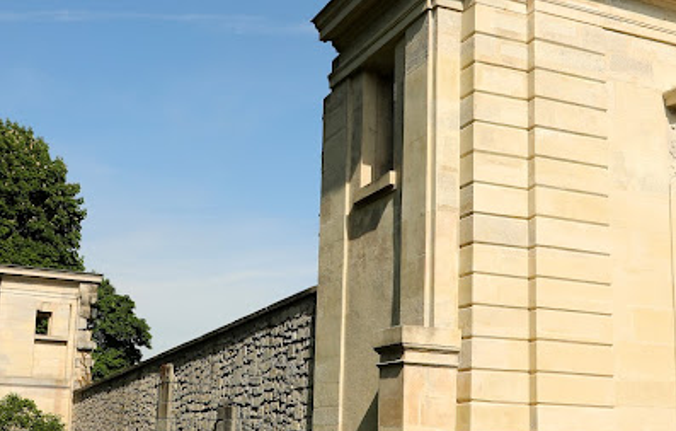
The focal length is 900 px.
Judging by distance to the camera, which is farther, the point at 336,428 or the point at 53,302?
the point at 53,302

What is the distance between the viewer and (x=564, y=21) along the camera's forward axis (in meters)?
9.81

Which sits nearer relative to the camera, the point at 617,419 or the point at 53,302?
the point at 617,419

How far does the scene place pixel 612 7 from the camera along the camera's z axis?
10.2m

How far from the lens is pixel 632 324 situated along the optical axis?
938 centimetres

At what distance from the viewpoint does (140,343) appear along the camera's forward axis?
41249 millimetres

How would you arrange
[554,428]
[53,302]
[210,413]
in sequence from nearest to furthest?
[554,428], [210,413], [53,302]

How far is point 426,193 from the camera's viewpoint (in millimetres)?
9287

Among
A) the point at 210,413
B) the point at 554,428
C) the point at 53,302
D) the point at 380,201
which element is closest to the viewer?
the point at 554,428

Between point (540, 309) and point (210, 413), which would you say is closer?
point (540, 309)

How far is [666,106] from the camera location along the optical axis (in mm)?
10219

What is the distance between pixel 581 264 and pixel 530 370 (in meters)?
1.26

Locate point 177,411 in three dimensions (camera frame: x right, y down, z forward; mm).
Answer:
(-3231, 3962, 18177)

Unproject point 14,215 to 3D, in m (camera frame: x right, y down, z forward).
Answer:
(-11.18, 0.02, 31.67)

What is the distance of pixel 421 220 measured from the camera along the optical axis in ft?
30.5

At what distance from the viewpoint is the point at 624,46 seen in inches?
399

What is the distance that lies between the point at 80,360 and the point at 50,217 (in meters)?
6.67

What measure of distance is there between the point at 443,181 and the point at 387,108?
2.48 m

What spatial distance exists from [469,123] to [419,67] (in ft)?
3.05

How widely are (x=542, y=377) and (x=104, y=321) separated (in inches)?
1319

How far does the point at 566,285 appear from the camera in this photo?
907 centimetres

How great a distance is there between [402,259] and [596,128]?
8.28 ft

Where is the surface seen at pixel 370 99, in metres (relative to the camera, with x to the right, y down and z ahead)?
(0.41, -1.44, 11.37)
